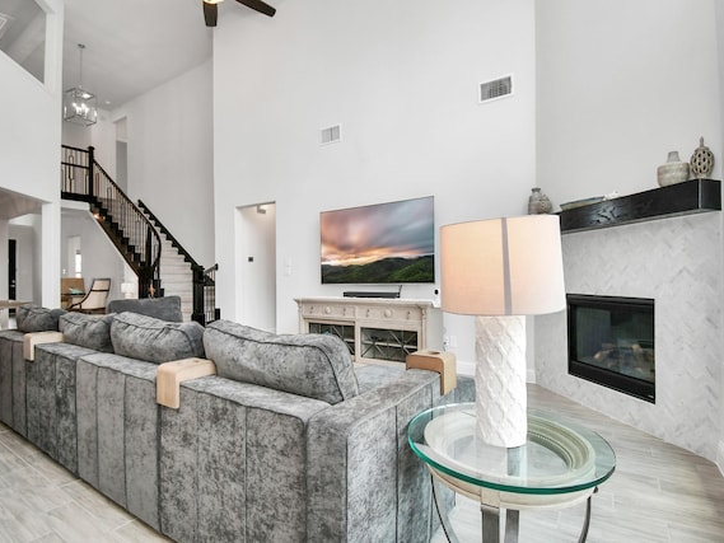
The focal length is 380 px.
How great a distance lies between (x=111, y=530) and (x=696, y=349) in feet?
10.6

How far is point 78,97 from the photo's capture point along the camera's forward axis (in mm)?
6558

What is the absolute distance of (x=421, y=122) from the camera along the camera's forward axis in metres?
4.43

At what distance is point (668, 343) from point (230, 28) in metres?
7.24

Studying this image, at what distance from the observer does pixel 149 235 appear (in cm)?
712

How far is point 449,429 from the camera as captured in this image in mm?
1294

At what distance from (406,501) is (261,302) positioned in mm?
5850

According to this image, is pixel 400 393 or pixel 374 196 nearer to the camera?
pixel 400 393

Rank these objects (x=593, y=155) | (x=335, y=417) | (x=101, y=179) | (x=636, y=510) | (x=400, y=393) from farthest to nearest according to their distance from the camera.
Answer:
(x=101, y=179), (x=593, y=155), (x=636, y=510), (x=400, y=393), (x=335, y=417)

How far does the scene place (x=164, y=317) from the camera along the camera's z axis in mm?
4268

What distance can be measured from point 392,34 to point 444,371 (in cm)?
444

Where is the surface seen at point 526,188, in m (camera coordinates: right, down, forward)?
(1.65, -0.83, 3.79)

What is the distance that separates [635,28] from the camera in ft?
8.96

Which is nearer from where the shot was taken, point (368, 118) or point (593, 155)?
point (593, 155)

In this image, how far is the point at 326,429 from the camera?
1065 mm

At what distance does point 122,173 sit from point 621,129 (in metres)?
11.1

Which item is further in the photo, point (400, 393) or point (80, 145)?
point (80, 145)

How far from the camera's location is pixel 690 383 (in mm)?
2301

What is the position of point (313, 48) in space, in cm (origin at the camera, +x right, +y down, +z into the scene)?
(-66, -308, 535)

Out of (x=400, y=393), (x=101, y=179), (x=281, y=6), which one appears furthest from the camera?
(x=101, y=179)

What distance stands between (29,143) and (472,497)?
7.20 meters

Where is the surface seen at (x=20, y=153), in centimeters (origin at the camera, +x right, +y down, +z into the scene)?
(-464, -162, 545)

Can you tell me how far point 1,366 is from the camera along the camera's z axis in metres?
2.79
